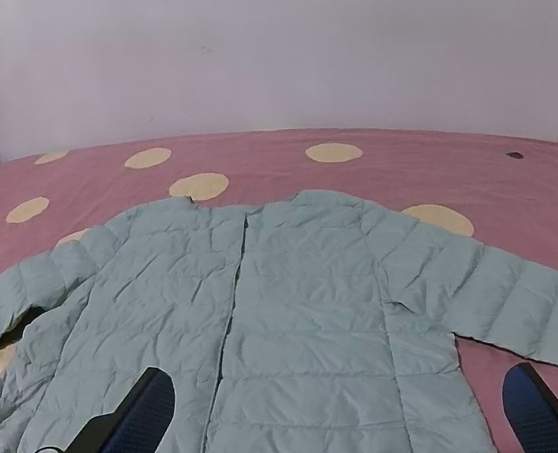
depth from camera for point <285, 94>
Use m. ~0.907 m.
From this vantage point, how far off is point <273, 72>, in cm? ~88.8 cm.
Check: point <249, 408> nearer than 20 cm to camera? Nope.
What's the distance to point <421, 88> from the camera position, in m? ~0.844 m.
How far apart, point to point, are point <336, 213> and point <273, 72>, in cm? ~46.7 cm.
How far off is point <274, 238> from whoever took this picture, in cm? ~54.2 cm.
